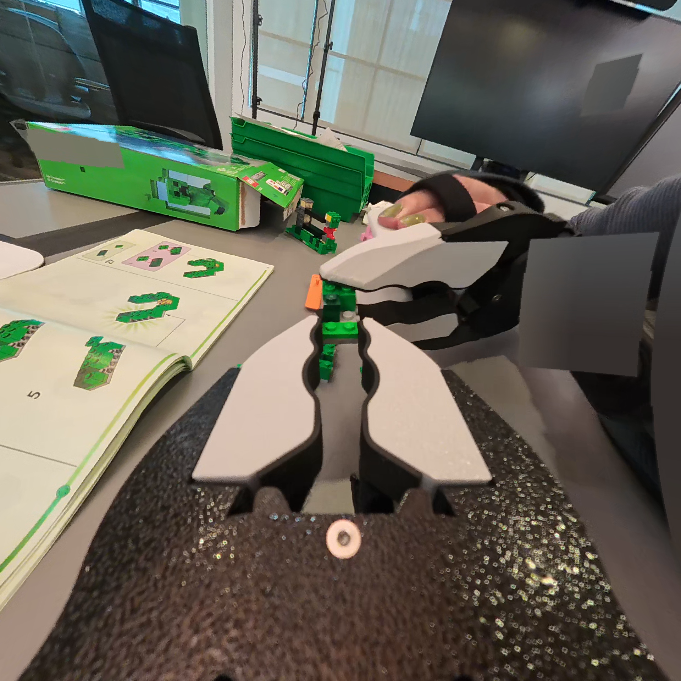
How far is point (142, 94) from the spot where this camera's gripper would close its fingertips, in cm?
139.8

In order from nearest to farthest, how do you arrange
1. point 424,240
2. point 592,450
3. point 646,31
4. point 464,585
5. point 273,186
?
1. point 464,585
2. point 424,240
3. point 592,450
4. point 273,186
5. point 646,31

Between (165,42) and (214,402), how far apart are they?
63.51 inches

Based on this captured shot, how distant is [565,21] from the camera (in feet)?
6.324

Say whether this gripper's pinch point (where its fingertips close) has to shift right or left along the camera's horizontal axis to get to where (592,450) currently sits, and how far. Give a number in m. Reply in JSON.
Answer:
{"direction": "right", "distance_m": 0.214}

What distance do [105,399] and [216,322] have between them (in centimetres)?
11.3

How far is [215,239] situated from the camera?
0.402 meters

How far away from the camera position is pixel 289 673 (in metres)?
0.037

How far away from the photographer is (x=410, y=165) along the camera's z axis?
3510 mm

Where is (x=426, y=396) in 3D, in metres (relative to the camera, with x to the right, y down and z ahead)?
(0.025, 0.017, 0.085)

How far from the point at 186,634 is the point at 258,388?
5.4cm

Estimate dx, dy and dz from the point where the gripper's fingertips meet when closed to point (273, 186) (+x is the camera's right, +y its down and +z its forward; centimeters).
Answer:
(-10.5, -23.3, 30.4)

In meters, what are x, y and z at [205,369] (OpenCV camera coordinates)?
(-0.101, 0.022, 0.214)

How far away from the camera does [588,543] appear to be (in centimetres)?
5.3

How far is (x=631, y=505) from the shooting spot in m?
0.207

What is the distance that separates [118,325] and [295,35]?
181.00 inches

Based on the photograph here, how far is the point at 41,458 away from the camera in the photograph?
13.5cm

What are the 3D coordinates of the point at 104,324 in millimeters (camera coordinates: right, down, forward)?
(-182, -12, 220)

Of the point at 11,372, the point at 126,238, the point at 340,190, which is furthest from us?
the point at 340,190

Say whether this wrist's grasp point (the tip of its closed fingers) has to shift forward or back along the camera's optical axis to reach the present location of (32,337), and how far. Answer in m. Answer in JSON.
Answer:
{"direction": "forward", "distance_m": 0.023}

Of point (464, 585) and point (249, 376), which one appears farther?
point (249, 376)

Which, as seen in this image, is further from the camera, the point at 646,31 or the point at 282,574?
the point at 646,31

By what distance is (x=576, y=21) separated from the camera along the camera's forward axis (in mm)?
1920

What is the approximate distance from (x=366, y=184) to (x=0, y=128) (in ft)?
11.316

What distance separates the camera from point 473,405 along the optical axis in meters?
0.082

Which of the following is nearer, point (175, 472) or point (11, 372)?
point (175, 472)

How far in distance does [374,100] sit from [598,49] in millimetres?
2189
